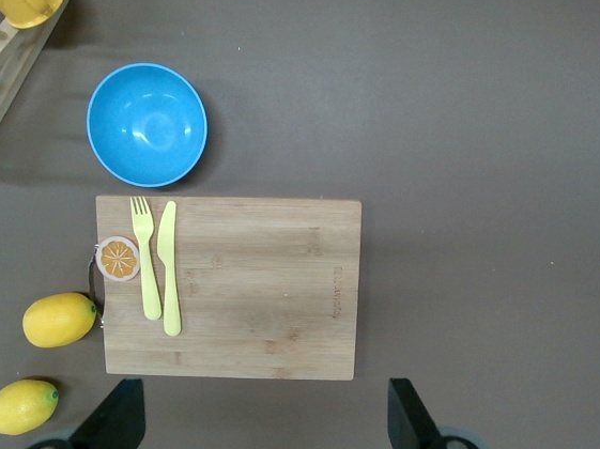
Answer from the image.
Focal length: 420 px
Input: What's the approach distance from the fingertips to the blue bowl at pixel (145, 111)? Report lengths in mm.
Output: Roughly 345 mm.
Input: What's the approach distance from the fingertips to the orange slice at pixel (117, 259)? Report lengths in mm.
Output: Roughly 356 mm.
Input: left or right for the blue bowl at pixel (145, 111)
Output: Left.
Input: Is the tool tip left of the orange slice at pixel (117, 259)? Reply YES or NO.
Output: NO.
